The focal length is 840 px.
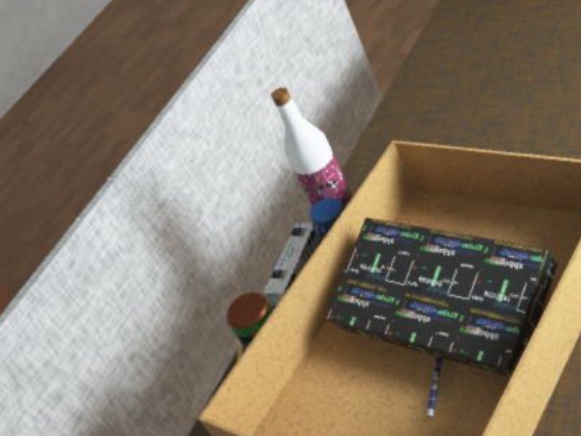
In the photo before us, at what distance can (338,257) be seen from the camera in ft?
4.63

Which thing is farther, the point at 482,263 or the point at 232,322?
the point at 232,322

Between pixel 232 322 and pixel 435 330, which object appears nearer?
pixel 435 330

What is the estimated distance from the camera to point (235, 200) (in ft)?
6.20

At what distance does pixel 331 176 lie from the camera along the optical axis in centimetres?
148.6

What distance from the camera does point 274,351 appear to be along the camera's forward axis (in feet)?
4.31

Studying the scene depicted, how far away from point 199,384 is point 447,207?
692 mm

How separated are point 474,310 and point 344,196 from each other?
1.284 feet

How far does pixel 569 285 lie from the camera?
45.29 inches

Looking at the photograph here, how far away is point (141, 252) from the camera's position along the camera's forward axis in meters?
1.66

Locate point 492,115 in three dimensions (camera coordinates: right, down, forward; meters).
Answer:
(0.389, -0.198, 1.632)

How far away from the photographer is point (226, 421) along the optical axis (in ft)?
4.11

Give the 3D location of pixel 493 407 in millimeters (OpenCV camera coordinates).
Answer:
(282, 262, 1175)

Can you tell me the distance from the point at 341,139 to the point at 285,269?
823mm

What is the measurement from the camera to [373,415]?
4.072ft

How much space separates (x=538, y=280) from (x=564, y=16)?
0.81 meters

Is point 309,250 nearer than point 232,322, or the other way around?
point 232,322
